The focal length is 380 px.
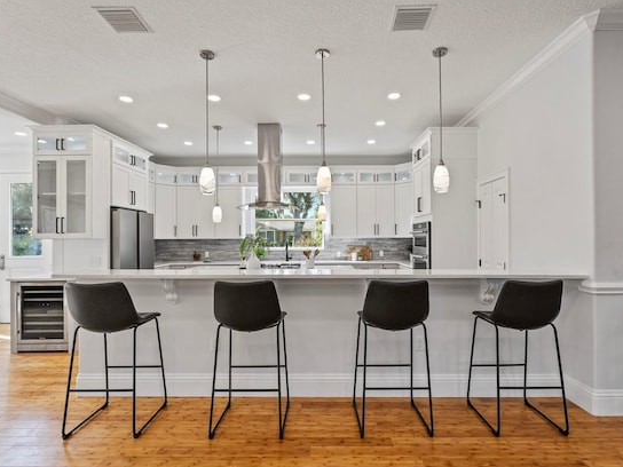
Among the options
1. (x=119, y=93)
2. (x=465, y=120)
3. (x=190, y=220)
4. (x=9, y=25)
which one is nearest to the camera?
(x=9, y=25)

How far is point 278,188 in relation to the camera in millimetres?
5065

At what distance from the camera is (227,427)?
2580 mm

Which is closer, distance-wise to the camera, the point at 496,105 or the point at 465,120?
the point at 496,105

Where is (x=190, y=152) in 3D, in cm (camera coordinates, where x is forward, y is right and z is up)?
(657, -207, 139)

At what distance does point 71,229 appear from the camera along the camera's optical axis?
459 cm

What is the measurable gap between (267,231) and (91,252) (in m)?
2.90

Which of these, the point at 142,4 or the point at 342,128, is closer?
the point at 142,4

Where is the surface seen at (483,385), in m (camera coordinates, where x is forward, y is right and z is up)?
(2.98, 1.38, -1.21)

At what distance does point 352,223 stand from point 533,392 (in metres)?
3.98

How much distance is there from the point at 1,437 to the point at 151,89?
10.1ft

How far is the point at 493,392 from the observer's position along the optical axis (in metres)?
2.96

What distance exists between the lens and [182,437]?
8.08ft

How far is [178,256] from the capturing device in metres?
7.00

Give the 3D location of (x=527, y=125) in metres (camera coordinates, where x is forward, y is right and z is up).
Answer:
(3.45, 2.00, 1.00)

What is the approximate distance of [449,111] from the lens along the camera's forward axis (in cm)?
448

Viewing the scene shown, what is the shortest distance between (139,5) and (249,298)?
202 centimetres

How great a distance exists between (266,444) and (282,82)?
3046mm

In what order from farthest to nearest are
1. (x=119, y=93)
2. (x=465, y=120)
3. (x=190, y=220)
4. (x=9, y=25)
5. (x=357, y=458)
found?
(x=190, y=220) > (x=465, y=120) > (x=119, y=93) > (x=9, y=25) > (x=357, y=458)

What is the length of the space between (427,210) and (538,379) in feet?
7.69

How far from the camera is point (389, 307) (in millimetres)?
2417

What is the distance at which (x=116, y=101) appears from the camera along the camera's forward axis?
4.15 m

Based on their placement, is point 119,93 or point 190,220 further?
point 190,220
